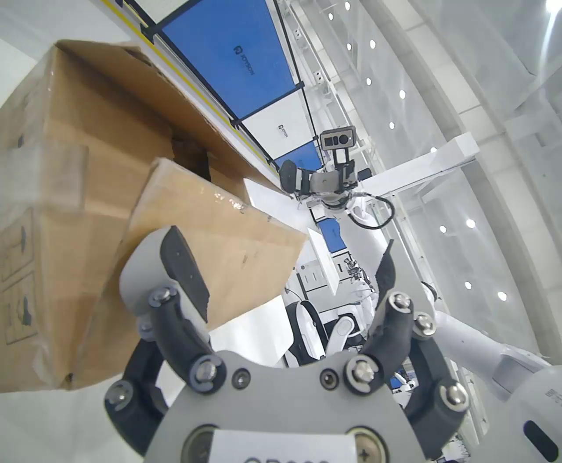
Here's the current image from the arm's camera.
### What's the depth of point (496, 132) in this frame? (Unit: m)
3.88 meters

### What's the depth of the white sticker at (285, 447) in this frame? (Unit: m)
0.04 meters

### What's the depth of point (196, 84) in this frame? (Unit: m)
2.30 meters

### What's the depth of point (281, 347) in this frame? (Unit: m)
0.65 meters

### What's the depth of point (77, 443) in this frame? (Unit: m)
0.18 meters

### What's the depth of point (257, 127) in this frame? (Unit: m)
3.36 meters

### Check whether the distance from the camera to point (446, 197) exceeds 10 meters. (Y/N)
N

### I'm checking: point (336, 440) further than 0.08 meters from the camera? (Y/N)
N

